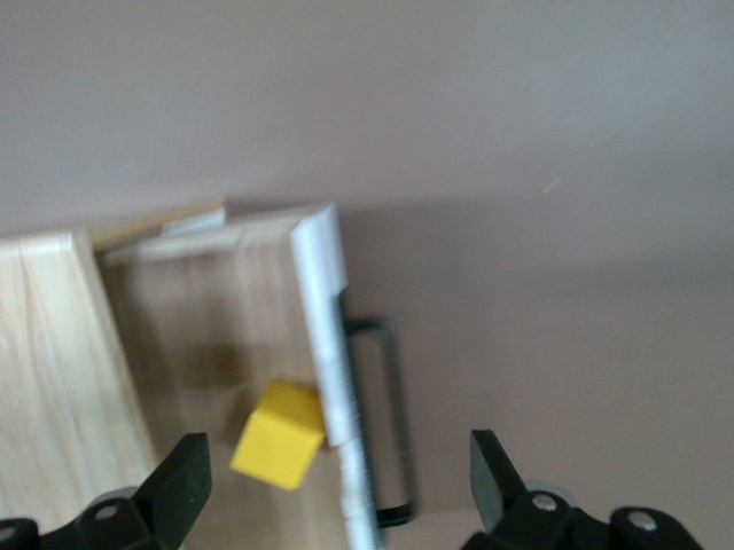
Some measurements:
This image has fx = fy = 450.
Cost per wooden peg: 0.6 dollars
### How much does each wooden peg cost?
0.6 dollars

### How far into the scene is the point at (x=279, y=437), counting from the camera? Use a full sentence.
The camera is separated from the point at (x=279, y=437) by 13.3 inches.

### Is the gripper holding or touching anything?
No, the gripper looks open and empty.

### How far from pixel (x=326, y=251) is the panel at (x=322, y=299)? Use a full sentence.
distance from the panel at (x=322, y=299) to pixel (x=326, y=251) is roughly 1.8 inches

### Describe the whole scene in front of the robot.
A wooden drawer with a white front edge and a black handle sits open on a plain greyish-beige surface, with a yellow block inside it. A pale wooden panel covers part of the drawer on the left. Two dark gripper fingers show at the bottom, and the picture is somewhat blurry.

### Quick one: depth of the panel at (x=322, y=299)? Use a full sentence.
The range from the camera to the panel at (x=322, y=299) is 10.5 inches.

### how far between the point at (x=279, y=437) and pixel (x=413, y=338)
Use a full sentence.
The direct distance between the point at (x=279, y=437) and pixel (x=413, y=338) works out to 7.1 inches.

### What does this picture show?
It shows a gripper's view of an open wooden drawer with a black handle and a yellow block inside.

